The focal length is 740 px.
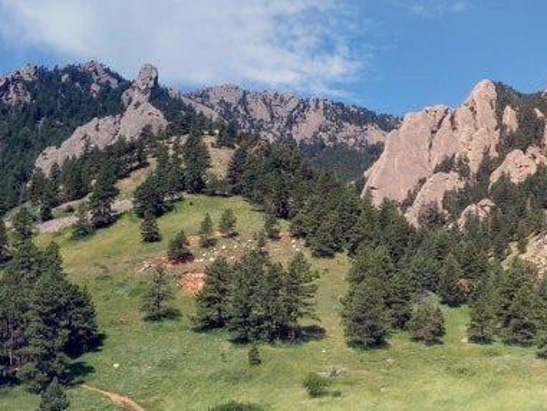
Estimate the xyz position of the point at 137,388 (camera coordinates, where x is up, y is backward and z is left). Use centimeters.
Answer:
(-1975, -8276, 1452)

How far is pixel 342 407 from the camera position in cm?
6636

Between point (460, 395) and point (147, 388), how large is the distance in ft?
116

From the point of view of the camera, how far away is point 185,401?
76.3 m

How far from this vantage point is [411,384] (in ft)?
236

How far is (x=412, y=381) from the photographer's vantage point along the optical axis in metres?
73.6

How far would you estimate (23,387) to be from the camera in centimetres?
8442

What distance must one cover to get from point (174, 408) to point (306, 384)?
1313cm

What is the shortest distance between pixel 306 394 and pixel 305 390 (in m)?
1.78

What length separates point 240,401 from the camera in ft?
237

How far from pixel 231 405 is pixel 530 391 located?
1072 inches

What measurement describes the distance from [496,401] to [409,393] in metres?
10.0

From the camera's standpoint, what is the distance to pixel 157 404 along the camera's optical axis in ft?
254

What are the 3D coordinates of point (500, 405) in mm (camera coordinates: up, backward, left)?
(-16398, -58584, -18511)

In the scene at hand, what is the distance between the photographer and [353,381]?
7610cm

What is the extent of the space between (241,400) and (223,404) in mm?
2729

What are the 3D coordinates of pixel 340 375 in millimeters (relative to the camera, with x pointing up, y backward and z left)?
(-18309, -79464, -7308)

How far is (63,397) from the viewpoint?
75147 millimetres
